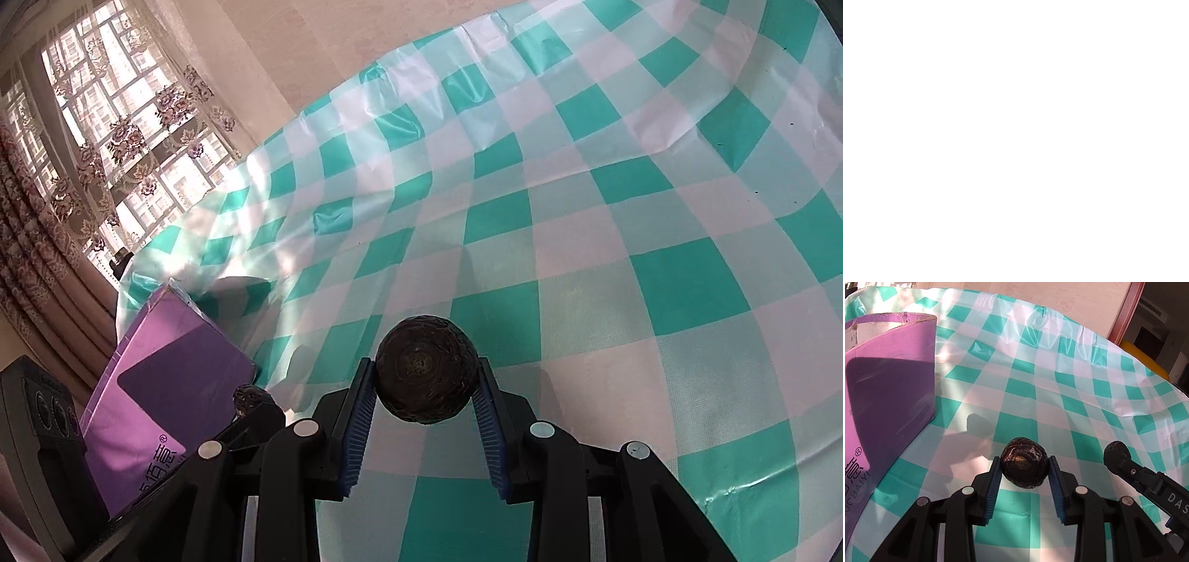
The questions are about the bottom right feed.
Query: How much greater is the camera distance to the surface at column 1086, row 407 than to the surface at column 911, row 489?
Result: 20.3 cm.
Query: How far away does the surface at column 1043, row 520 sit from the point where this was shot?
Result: 12.4 cm.
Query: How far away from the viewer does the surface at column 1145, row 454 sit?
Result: 25.4 cm.
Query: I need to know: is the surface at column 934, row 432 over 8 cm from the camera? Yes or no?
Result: Yes.
